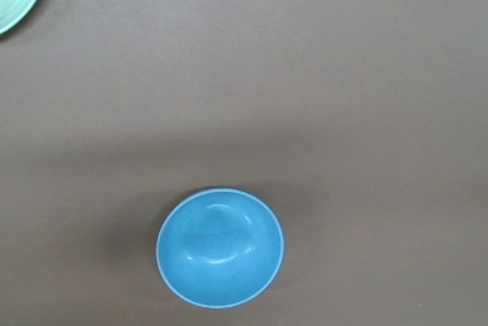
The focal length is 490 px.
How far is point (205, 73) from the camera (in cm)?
51.2
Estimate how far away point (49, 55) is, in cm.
49.7
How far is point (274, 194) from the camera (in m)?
0.553
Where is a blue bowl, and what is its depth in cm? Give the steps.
Location: (220, 240)
Edge pixels: (157, 248), (283, 248)
Span in the image = 283 − 157 = 126 px
Physical span ≈ 13.6 cm
Depth = focal length × physical span / span in the image = 490 × 13.6 / 126 = 52.9 cm
